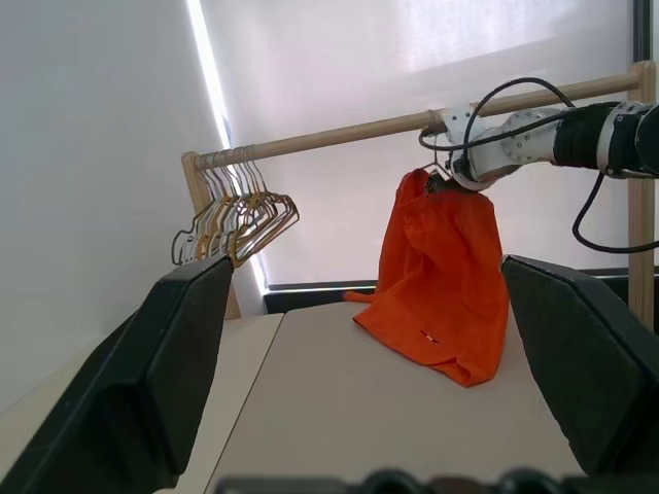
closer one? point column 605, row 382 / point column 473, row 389 point column 605, row 382
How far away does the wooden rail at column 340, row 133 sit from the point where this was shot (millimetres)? 740
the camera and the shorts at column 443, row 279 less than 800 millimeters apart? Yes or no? yes
